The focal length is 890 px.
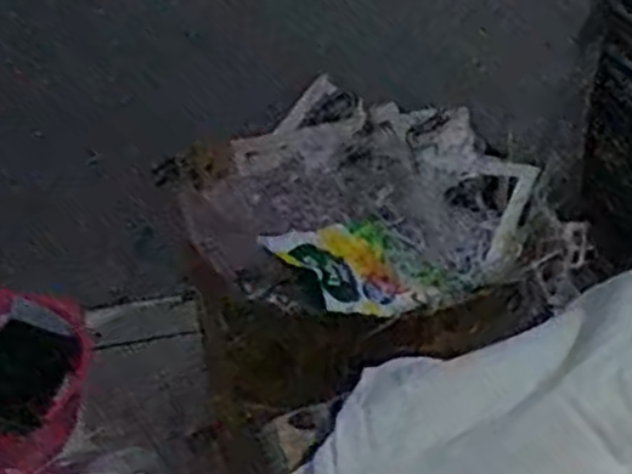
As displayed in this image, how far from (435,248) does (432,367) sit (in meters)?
0.285

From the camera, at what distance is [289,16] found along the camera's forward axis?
665 mm

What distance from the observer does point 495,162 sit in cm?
78.1

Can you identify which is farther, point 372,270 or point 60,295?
point 60,295

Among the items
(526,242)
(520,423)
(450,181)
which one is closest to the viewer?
(520,423)

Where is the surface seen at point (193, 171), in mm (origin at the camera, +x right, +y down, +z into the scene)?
(-105, -56, 764)

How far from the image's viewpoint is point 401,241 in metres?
0.745

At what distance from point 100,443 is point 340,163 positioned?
326 mm

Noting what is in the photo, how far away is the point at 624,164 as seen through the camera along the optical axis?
908 millimetres

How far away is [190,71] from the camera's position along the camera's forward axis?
0.711 m

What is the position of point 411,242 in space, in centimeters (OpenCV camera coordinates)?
(7.9, 0.5, 74.7)

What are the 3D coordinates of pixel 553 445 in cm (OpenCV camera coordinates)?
(10.1, 8.9, 38.4)

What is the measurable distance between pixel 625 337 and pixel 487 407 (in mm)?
70

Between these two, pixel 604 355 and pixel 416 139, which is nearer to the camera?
pixel 604 355

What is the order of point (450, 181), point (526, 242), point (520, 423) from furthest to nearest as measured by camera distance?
point (450, 181) → point (526, 242) → point (520, 423)

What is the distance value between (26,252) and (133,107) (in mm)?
185

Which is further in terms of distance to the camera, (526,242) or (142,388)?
(142,388)

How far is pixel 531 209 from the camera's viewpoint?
28.58 inches

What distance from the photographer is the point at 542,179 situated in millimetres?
737

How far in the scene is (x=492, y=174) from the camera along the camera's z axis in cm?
77.5

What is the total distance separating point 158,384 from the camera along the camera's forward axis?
79.5cm

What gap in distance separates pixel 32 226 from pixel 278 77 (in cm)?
25.5

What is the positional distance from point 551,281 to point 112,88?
365 millimetres
